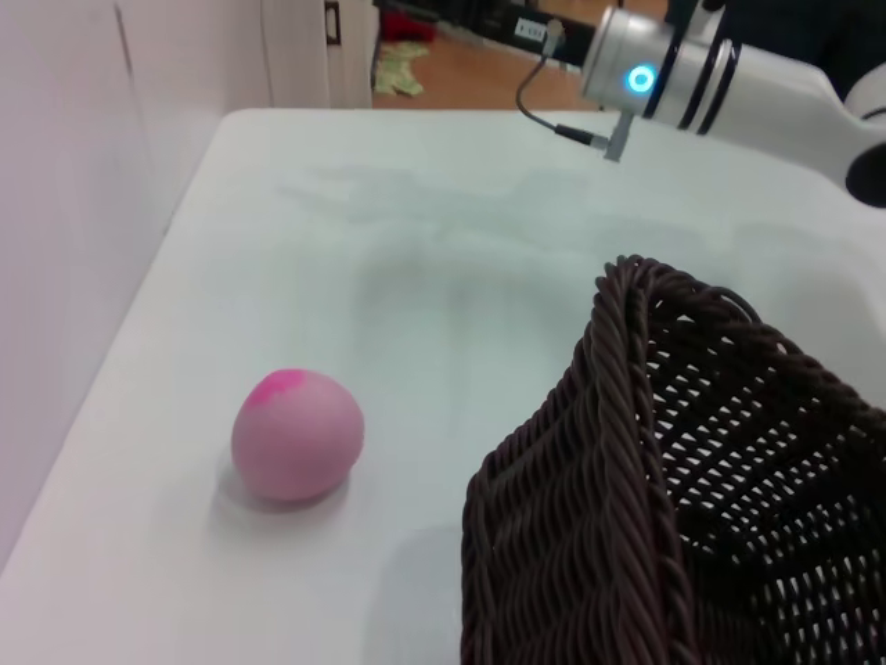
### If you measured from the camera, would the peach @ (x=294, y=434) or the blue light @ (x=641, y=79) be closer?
The peach

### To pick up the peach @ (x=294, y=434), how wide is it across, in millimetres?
64 millimetres

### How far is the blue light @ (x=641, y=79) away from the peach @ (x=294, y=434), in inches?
10.8 inches

